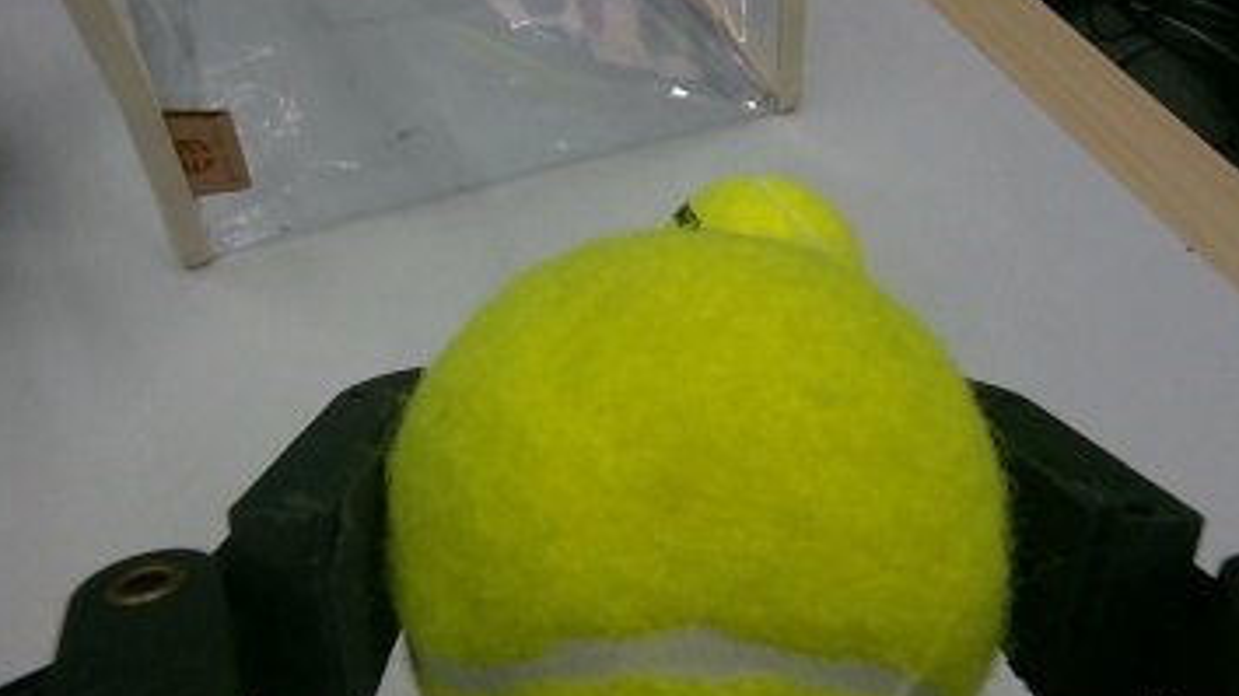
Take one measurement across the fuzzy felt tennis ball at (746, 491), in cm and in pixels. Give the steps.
True size: about 5.9 cm
Opposite edges: (390, 491), (1002, 491)
Size in pixels = 1002 - 390 = 612 px
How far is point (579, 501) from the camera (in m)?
0.062
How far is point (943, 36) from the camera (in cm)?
36.5
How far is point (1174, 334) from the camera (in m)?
0.288
